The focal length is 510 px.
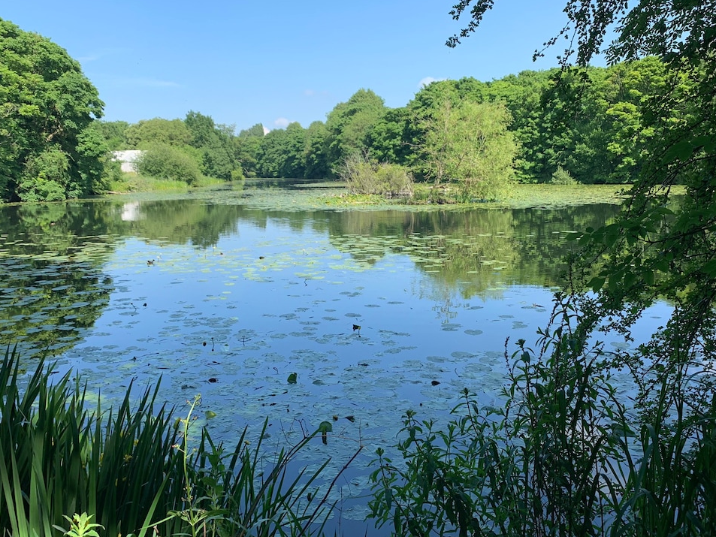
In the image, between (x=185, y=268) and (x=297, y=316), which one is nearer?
(x=297, y=316)

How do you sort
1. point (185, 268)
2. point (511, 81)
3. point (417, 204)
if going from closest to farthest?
point (185, 268)
point (417, 204)
point (511, 81)

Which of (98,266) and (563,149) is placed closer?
(98,266)

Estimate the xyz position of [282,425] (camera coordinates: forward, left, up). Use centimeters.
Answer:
(393, 58, -119)

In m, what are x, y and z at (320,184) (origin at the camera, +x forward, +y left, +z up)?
(47.80, 3.51, 7.90)

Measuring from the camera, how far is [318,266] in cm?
1017

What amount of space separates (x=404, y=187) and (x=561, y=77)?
22735mm

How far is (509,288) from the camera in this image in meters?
8.27

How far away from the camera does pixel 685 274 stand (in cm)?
232

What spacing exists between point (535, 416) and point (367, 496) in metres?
1.39

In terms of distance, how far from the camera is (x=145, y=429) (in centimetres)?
211

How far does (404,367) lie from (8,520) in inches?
146

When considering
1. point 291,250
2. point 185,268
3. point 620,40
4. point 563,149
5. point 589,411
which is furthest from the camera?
point 563,149

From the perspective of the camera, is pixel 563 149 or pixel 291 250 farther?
pixel 563 149

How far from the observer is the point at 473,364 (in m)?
5.10

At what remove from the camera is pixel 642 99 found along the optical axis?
10.5ft

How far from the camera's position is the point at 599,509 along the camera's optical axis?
6.89 feet

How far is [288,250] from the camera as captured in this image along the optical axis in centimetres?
1219

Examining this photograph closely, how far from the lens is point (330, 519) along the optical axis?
291cm

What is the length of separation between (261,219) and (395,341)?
14026 mm

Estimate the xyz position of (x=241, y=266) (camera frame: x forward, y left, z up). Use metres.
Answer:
(10.42, 2.36, 0.05)

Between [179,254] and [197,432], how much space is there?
878cm

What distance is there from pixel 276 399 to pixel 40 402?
8.11ft
